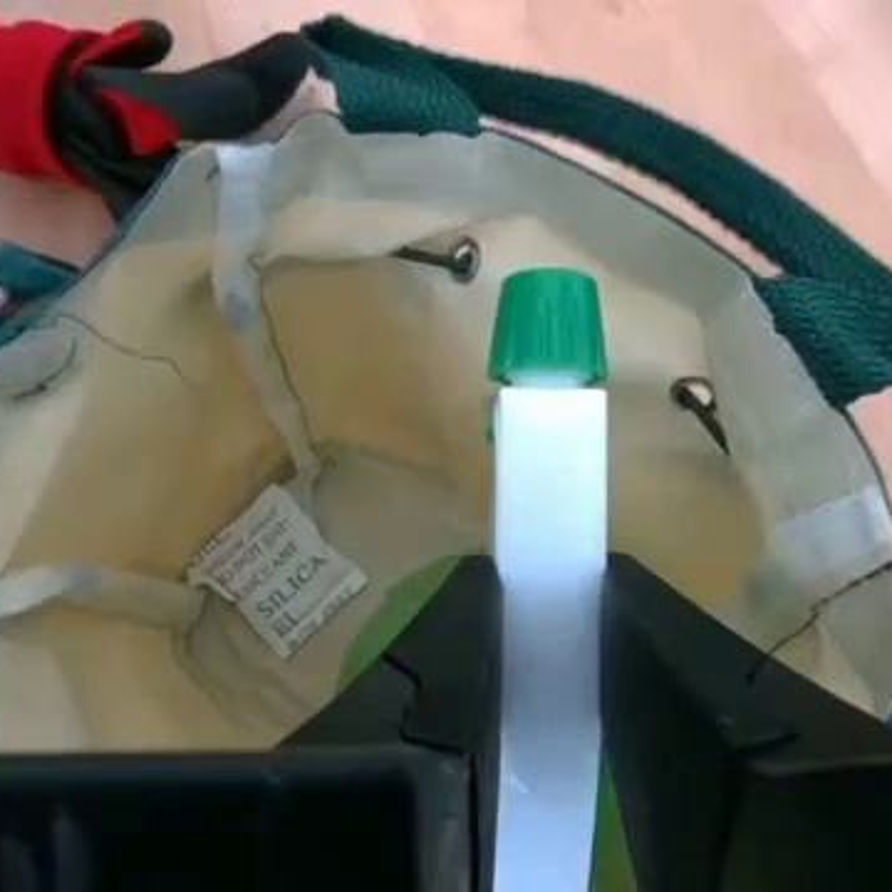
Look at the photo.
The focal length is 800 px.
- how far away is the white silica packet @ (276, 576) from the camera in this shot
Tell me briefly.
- The depth of the white silica packet @ (276, 576) is 23.1 cm.
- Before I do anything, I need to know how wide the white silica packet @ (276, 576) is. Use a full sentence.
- The span of the white silica packet @ (276, 576) from edge to edge is 4.0 cm.
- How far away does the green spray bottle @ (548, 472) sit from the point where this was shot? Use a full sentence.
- The camera is separated from the green spray bottle @ (548, 472) by 9.9 cm.
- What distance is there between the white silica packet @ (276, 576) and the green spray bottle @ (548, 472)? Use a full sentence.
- The direct distance between the white silica packet @ (276, 576) and the green spray bottle @ (548, 472) works out to 15.1 cm.
